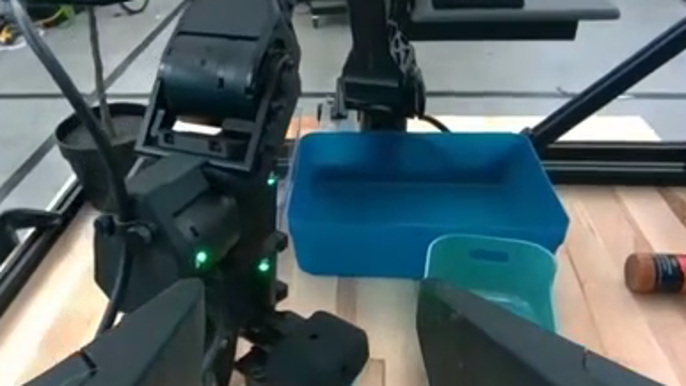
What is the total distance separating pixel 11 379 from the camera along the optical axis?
45.0 cm

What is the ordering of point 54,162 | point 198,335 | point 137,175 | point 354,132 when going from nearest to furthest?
point 198,335 → point 137,175 → point 354,132 → point 54,162

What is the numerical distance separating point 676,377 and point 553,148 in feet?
1.079

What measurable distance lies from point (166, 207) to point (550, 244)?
0.380 m

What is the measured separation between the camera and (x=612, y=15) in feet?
3.620

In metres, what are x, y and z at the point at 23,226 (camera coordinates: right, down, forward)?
(-0.353, 0.037, 0.594)

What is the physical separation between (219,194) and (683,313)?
0.439 metres

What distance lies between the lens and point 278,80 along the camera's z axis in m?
0.320

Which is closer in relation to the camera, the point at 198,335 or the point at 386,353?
the point at 198,335

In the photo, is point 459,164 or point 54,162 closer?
point 459,164

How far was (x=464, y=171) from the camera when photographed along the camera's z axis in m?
0.698

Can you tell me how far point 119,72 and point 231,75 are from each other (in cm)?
340.2

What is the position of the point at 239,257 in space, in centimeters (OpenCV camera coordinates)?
(-6.4, 3.9, 34.8)

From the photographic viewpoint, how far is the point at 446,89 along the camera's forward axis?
118.46 inches

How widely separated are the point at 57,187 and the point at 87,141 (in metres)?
1.923

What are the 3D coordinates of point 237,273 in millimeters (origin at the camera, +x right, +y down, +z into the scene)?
(-67, 50, 354)

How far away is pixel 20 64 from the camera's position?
3.554 meters

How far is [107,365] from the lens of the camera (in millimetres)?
67

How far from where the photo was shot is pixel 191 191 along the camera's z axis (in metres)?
0.292

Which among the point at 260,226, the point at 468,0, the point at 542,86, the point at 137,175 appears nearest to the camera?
the point at 137,175

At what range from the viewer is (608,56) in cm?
335.2

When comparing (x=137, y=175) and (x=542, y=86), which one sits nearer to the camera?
(x=137, y=175)

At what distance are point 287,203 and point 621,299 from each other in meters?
0.313
